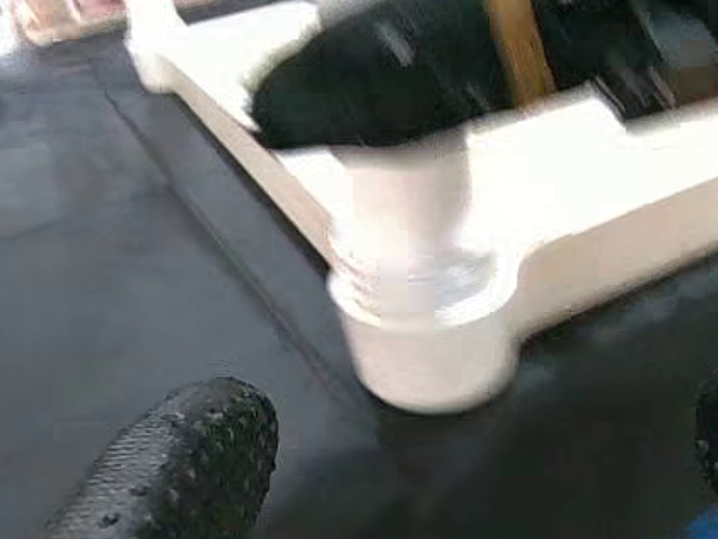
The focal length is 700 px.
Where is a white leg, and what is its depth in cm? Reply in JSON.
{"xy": [156, 23], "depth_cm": 46.0}
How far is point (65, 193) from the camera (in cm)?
37.8
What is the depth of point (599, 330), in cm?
22.4
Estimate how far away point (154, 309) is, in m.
0.276
